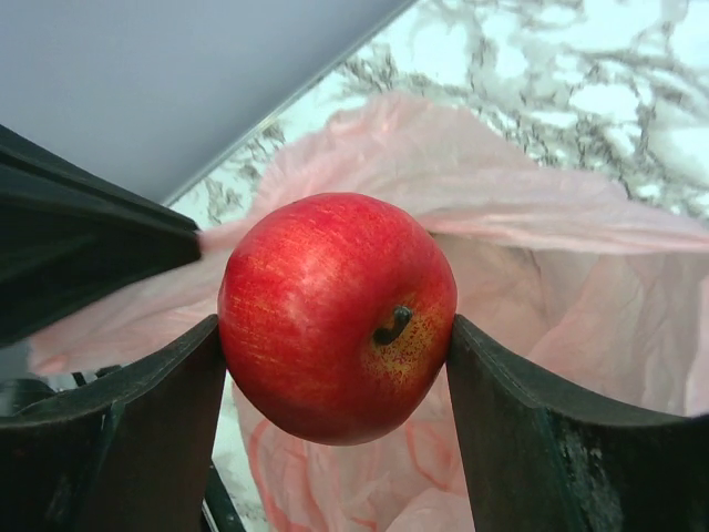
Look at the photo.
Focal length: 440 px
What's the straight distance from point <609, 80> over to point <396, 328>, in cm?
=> Roughly 38.9 centimetres
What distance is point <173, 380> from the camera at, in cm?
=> Roughly 9.6 centimetres
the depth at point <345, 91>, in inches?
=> Roughly 19.2 inches
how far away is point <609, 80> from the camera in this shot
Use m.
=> Roughly 0.384 metres
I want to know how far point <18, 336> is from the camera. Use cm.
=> Roughly 14.2 centimetres
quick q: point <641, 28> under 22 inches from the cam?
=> Yes
